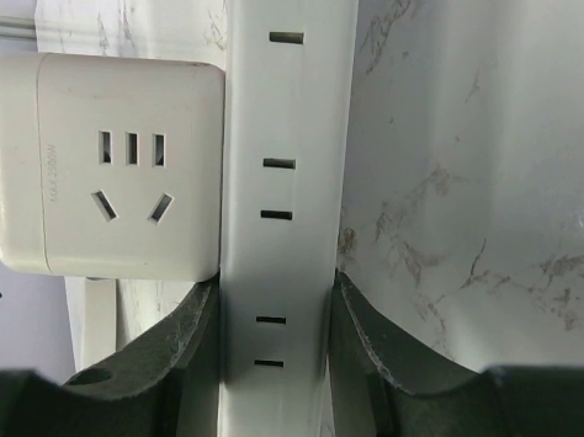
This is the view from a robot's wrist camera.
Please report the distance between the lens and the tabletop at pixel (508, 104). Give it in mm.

Looking through the camera, the tabletop at pixel (508, 104) is about 124 mm away.

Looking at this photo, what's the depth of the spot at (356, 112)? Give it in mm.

The range from the camera to the spot at (356, 112) is 172 mm.

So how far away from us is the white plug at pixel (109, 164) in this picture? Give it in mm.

In camera coordinates, the white plug at pixel (109, 164) has a depth of 115 mm.

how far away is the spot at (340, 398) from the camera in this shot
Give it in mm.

Relative to the camera, the spot at (340, 398) sits at a depth of 118 mm.

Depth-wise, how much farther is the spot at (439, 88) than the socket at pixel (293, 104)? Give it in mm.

The offset in depth of the spot at (439, 88) relative to the socket at pixel (293, 104) is 29 mm.

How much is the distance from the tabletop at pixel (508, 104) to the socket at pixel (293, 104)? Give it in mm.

The tabletop at pixel (508, 104) and the socket at pixel (293, 104) are 57 mm apart.

